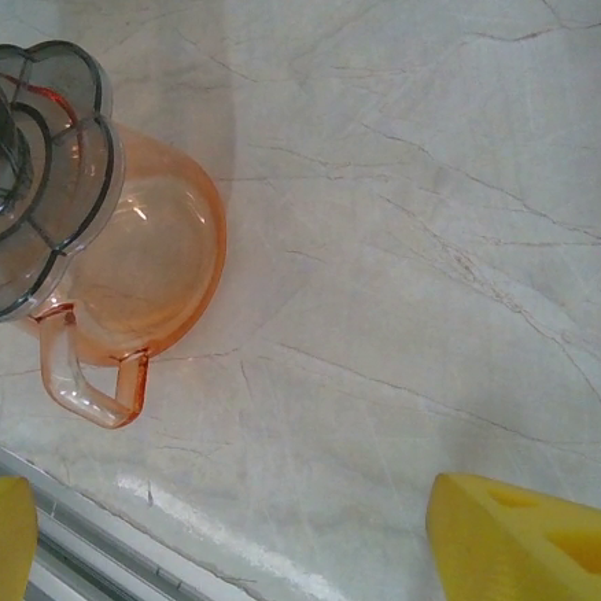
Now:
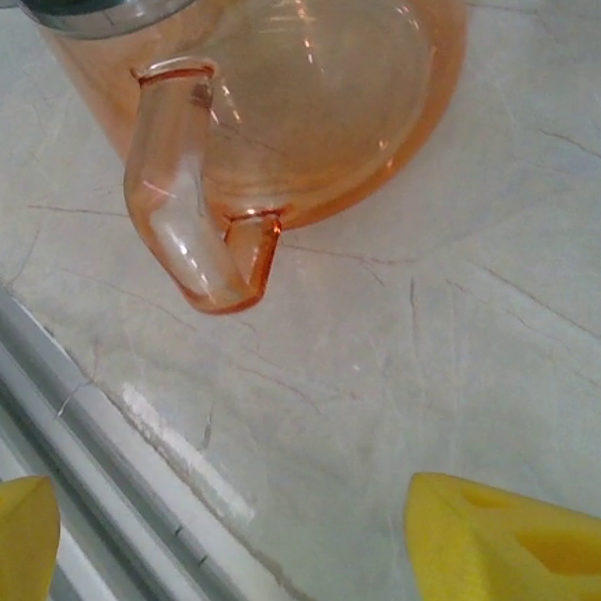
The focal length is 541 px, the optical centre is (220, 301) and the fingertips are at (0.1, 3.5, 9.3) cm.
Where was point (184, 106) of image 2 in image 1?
[62, 328]
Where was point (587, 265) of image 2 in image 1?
[328, 325]
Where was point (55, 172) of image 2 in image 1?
[4, 347]
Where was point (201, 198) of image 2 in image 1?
[84, 375]
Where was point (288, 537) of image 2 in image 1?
[215, 545]
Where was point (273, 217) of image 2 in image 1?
[142, 353]
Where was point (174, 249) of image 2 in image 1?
[80, 405]
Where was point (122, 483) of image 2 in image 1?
[108, 549]
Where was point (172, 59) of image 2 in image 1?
[50, 306]
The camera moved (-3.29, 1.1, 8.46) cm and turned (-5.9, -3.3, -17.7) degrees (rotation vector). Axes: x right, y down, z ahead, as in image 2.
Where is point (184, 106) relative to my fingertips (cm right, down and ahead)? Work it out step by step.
Match in image 1: (62, 328)
Lens distortion: small
Without the rotation = (62, 328) rotated by (5.9, 3.3, 17.7) degrees = (102, 229)
Parallax in y = 229 − 106 = 123 px
Pixels from centre = 229 − 301 = -72 px
Depth = (focal length × move down − pixels from centre × move ahead) / parallax = (541 × 1.1 − (-72) × 8.46) / 123 = (595.1 − (-609.12)) / 123 = 1204.22 / 123 = 9.8 cm
Right of the camera = (x − centre x) × depth / focal length = (184 − 220) × 9.8 / 541 = -0.7 cm
Down from the camera = (y − centre y) × depth / focal length = (106 − 301) × 9.8 / 541 = -3.5 cm
From the fingertips = (right, down, depth) − fingertips = (-0.7, -3.5, 9.8) − (0.1, 3.5, 9.3) = (-0.8, -7.0, 0.5) cm
Between the fingers? no
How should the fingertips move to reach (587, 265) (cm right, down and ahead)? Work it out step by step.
Match in image 1: (328, 325)
Lens distortion: small
Without the rotation = (328, 325) rotated by (5.9, 3.3, 17.7) degrees = (356, 307)
Parallax in x = 356 − 587 = -231 px
Pixels from centre = 356 − 220 = 136 px
Depth = (focal length × move right − pixels from centre × move ahead) / parallax = (541 × (-3.29) − 136 × 8.46) / (-231) = (-1779.89 − 1150.56) / (-231) = -2930.45 / (-231) = 12.7 cm
Right of the camera = (x − centre x) × depth / focal length = (587 − 220) × 12.7 / 541 = 8.6 cm
Down from the camera = (y − centre y) × depth / focal length = (265 − 301) × 12.7 / 541 = -0.8 cm
From the fingertips = (right, down, depth) − fingertips = (8.6, -0.8, 12.7) − (0.1, 3.5, 9.3) = (8.5, -4.3, 3.4) cm
Between the fingers? no
